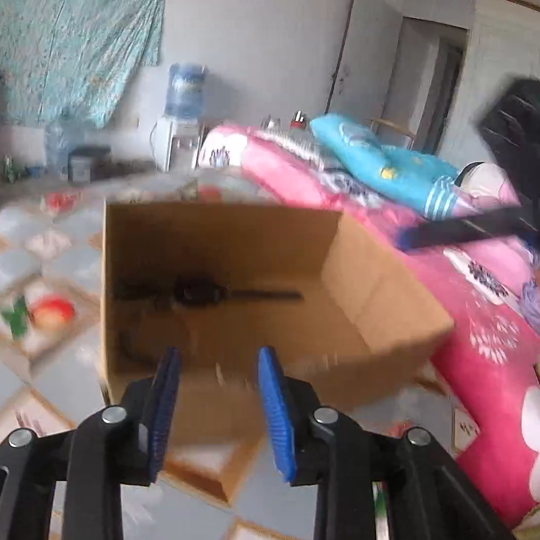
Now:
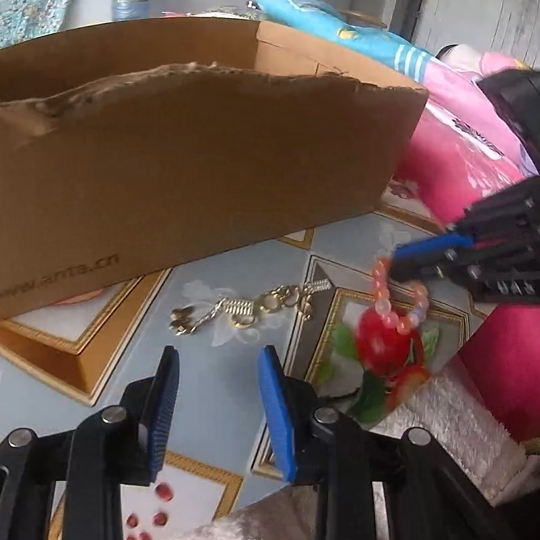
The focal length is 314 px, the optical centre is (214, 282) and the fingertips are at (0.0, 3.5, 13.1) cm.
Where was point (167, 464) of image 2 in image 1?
[272, 536]
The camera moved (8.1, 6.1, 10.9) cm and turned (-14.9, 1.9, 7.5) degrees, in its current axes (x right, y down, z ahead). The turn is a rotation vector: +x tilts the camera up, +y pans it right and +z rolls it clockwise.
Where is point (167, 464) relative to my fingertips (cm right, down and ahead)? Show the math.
Same point in image 1: (272, 536)
Lens distortion: too large to triangulate
Estimated depth ≈ 11.8 cm
Right of the camera ≈ -2.1 cm
Down from the camera ≈ 7.9 cm
Offset = (right, down, depth) - fingertips = (-2.1, 7.9, 11.8) - (0.0, 3.5, 13.1) = (-2.1, 4.4, -1.3) cm
Between the fingers? no
